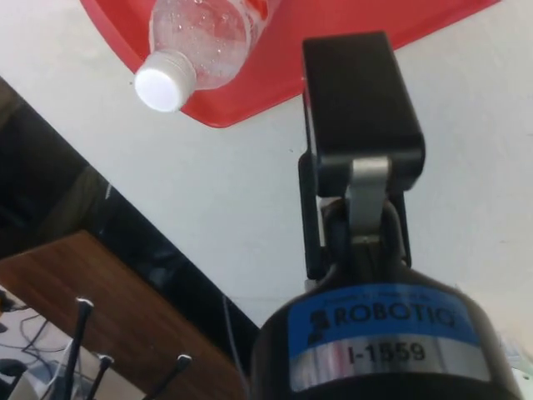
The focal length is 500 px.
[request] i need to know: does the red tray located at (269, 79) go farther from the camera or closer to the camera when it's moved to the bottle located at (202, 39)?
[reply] Closer.
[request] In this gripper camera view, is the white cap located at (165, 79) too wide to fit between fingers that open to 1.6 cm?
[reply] Yes.
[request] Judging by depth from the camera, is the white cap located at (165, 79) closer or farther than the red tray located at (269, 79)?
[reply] Closer.
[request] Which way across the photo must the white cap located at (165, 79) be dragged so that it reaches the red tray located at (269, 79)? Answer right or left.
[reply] Right.
